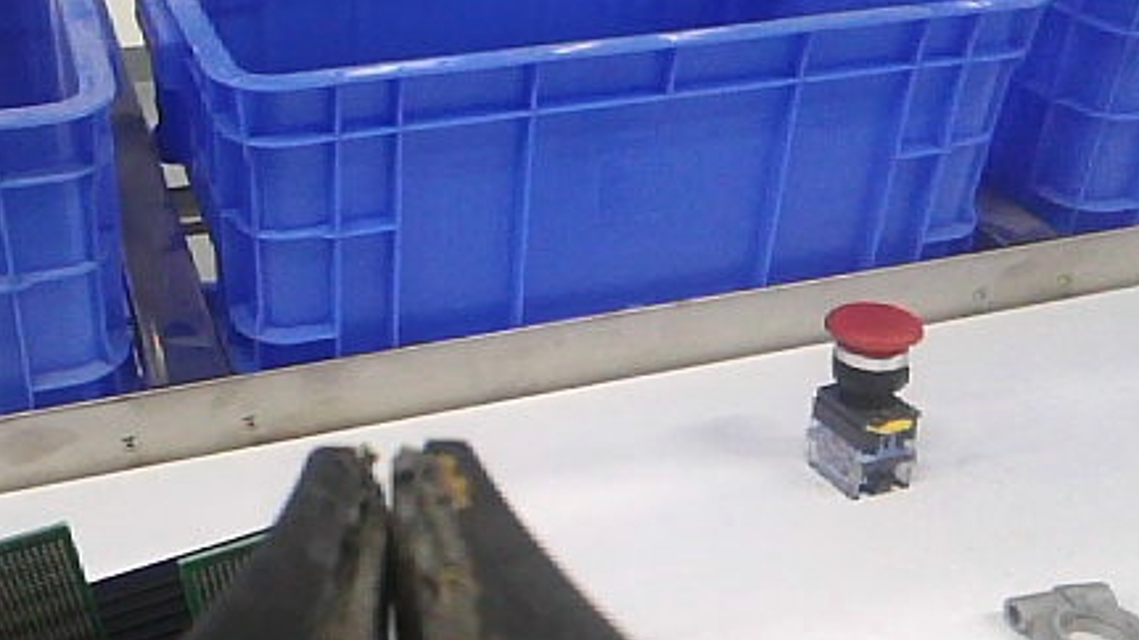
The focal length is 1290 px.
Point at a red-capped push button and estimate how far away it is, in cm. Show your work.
Pixel: (876, 331)
Endpoints: (831, 330), (923, 330)
Apparent span = 923 - 831 = 92 px
Actual span ≈ 3.8 cm
Depth = focal length × actual span / apparent span = 1290 × 3.8 / 92 = 53.3 cm
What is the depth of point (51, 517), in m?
0.566
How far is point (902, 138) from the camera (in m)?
0.663
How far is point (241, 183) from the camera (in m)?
0.585
